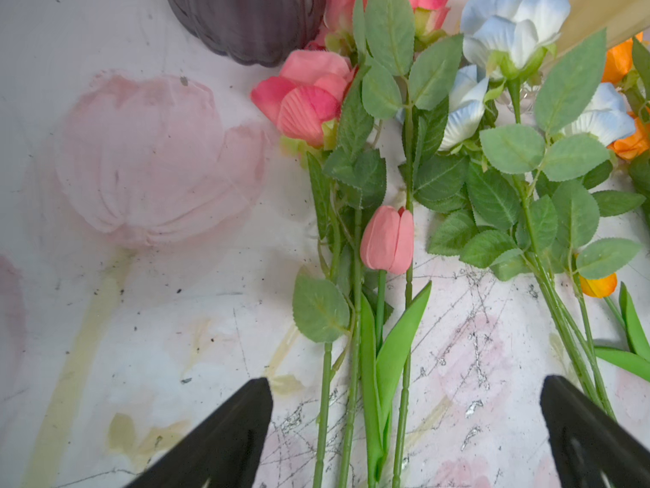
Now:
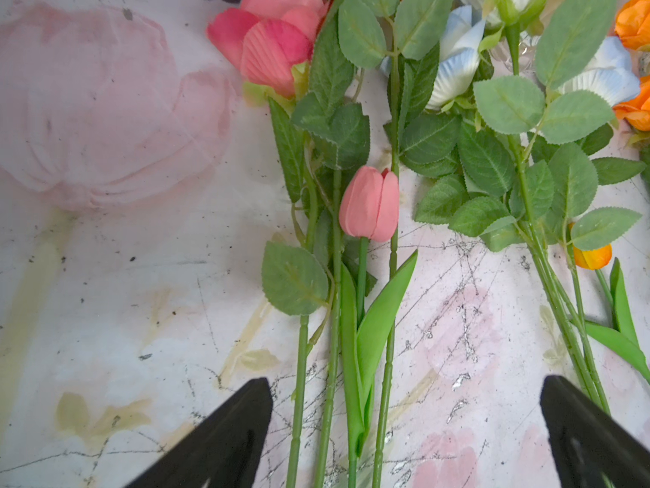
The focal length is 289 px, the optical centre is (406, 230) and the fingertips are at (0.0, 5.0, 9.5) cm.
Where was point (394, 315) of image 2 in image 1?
[410, 343]
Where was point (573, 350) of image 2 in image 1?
[583, 378]
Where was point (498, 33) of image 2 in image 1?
[501, 86]
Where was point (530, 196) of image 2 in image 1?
[535, 229]
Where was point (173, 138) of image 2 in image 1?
[216, 184]
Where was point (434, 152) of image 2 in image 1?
[445, 190]
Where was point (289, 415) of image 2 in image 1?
[312, 439]
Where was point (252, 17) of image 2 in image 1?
[290, 84]
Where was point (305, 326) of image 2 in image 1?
[328, 352]
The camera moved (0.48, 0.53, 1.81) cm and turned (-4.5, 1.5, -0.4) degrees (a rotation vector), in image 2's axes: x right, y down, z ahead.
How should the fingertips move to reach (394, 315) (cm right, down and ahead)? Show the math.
In image 1: (410, 343)
Lens distortion: small
Corrected for the turn = (410, 343) rotated by (4.5, -1.5, 0.4) degrees = (402, 318)
Parallax in x = 402 − 394 = 8 px, too small to triangulate
Estimated depth ≈ 18.3 cm
Right of the camera ≈ -0.7 cm
Down from the camera ≈ 5.1 cm
Offset = (right, down, depth) − fingertips = (-0.7, 5.1, 18.3) − (0.0, 5.0, 9.5) = (-0.7, 0.1, 8.8) cm
Would closing now pinch that exact spot? no
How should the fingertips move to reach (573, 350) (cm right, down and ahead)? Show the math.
In image 1: (583, 378)
Lens distortion: small
Corrected for the turn = (583, 378) rotated by (4.5, -1.5, 0.4) degrees = (566, 350)
Parallax in x = 566 − 573 = -7 px, too small to triangulate
Estimated depth ≈ 24.1 cm
Right of the camera ≈ 14.0 cm
Down from the camera ≈ 9.4 cm
Offset = (right, down, depth) − fingertips = (14.0, 9.4, 24.1) − (0.0, 5.0, 9.5) = (14.0, 4.4, 14.6) cm
Would closing now pinch that exact spot? no
